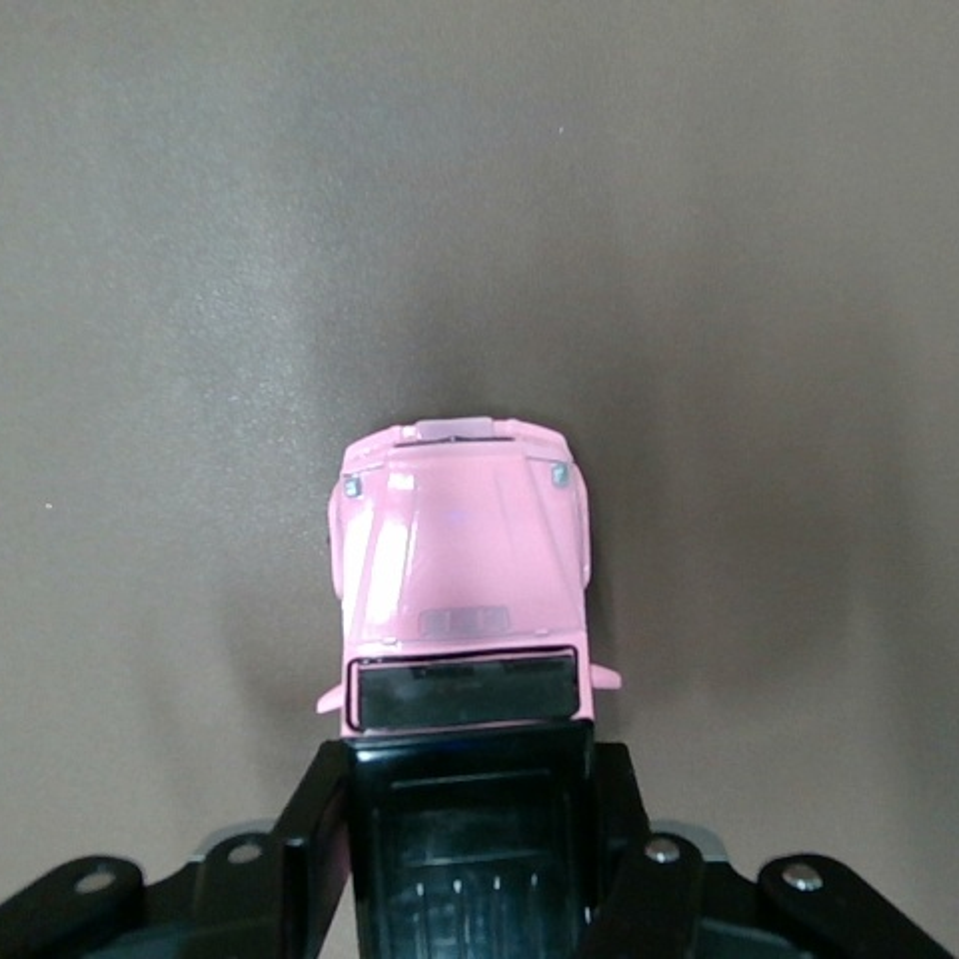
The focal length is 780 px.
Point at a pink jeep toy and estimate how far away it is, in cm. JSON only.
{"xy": [460, 534], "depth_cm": 14.6}
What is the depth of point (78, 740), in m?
0.174
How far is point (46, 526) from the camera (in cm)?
16.8
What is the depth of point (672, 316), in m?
0.173
